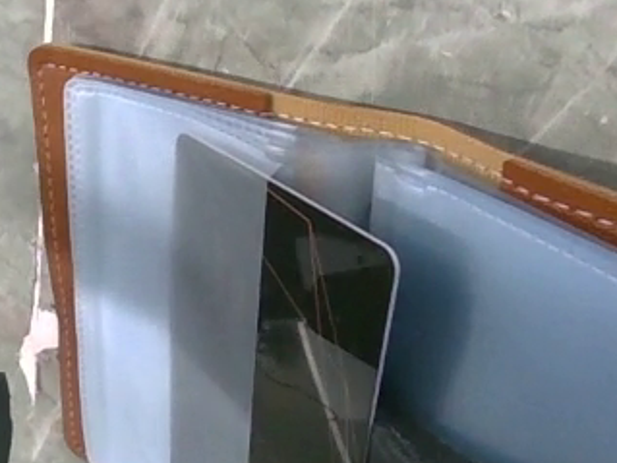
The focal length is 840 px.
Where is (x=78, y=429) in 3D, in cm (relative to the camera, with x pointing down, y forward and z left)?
(4.7, 19.2, 5.5)

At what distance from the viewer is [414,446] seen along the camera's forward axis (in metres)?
0.110

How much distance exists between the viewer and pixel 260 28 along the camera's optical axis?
5.67 inches

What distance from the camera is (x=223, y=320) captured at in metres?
0.147

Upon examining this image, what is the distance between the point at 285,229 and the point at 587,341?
0.150ft

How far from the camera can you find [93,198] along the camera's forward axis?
0.164 m

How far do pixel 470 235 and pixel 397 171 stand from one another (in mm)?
14

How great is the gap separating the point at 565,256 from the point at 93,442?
0.123m

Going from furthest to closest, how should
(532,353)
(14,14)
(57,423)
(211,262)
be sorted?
1. (57,423)
2. (14,14)
3. (211,262)
4. (532,353)

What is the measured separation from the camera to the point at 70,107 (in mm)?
160

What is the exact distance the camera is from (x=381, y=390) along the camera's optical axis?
0.440ft

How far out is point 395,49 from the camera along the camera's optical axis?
0.132 metres

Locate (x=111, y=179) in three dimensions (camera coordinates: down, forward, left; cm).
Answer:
(-1.0, 16.0, 3.8)

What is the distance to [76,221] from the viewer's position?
16.9 centimetres

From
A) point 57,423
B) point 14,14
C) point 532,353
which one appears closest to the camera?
point 532,353

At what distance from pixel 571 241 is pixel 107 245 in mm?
91

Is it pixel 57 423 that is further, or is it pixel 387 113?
pixel 57 423

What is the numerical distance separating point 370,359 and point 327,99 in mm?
44

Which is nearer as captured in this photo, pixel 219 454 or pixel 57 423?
pixel 219 454

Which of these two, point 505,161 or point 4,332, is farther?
point 4,332

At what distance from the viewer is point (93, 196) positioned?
0.538ft

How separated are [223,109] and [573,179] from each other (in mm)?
57

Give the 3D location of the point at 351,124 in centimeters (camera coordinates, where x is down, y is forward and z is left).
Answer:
(-1.6, 13.5, -0.6)
